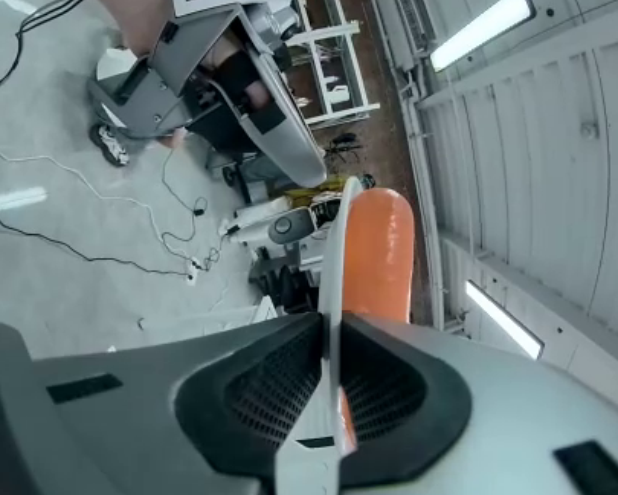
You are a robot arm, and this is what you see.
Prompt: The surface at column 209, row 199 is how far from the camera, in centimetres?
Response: Around 228.8 cm.

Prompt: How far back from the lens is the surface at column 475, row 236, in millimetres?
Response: Around 2520 mm.

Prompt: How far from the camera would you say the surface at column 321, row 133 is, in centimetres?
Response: Around 285.0 cm.

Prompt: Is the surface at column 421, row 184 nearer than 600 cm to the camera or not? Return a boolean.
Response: True

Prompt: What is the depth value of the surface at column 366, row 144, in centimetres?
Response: Around 291.5 cm.

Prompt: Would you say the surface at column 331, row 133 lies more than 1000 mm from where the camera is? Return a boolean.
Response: True

